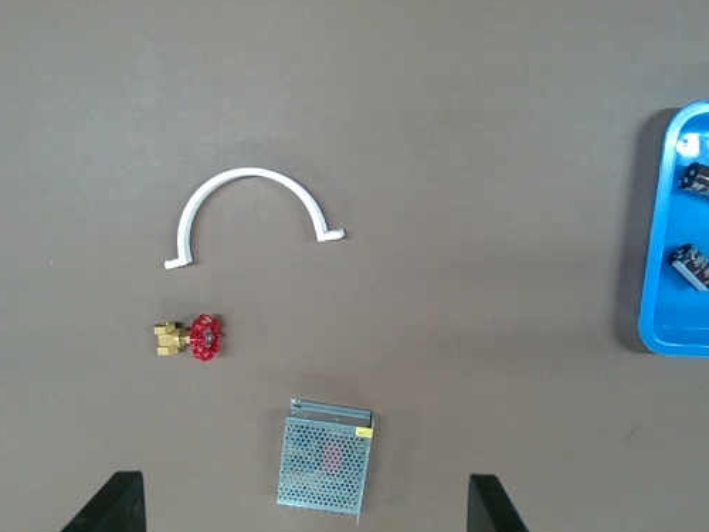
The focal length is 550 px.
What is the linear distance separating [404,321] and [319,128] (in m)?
0.233

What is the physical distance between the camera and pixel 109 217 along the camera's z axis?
0.619 metres

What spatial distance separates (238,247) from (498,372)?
1.083 ft

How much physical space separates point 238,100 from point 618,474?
616mm

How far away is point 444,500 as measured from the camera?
656mm

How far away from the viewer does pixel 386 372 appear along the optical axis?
636 mm

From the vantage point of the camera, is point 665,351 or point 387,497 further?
point 387,497

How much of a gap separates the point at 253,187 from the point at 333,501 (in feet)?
1.220

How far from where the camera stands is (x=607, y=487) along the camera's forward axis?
0.650 m

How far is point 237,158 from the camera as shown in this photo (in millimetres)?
607

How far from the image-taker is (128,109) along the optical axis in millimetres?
602

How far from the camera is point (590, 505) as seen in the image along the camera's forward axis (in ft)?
2.143

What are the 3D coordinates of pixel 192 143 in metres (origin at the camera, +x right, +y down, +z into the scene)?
(-0.179, -0.133, 0.606)

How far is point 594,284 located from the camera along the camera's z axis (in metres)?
0.618

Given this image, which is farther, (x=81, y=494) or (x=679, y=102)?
(x=81, y=494)

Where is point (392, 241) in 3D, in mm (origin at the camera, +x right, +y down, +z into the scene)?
(41, -26, 616)

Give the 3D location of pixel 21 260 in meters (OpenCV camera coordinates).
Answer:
(-0.387, -0.007, 0.627)

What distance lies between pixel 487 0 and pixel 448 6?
3.9cm

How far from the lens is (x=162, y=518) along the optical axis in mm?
668

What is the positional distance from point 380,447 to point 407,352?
0.122 m

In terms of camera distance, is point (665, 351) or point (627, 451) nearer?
point (665, 351)
